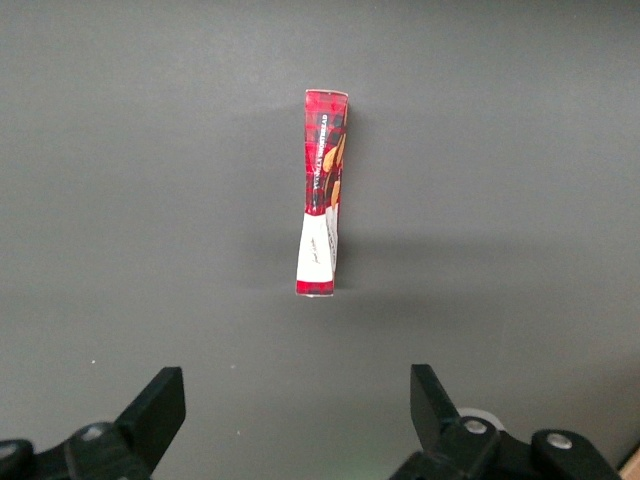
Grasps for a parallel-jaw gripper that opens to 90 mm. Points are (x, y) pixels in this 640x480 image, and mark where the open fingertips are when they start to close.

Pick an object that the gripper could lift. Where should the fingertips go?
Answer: [[297, 196], [336, 199]]

